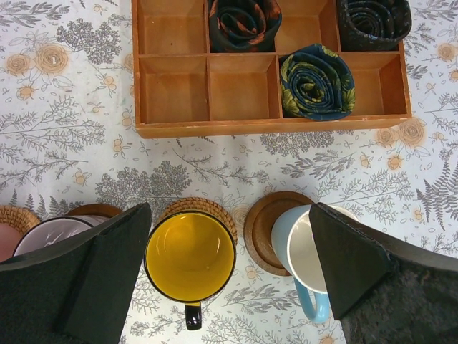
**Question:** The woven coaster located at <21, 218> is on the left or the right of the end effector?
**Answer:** left

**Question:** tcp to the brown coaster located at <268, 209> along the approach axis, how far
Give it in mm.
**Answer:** 117

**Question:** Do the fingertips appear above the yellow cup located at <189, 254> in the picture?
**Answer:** yes

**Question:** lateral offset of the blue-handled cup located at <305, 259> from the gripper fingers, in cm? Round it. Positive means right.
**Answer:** 9

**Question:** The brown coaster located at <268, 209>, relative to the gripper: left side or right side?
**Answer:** right

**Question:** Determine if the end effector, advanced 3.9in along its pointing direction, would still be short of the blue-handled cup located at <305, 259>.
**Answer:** no

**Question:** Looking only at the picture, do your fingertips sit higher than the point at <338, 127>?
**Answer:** no

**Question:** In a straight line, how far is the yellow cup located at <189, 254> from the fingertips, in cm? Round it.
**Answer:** 22

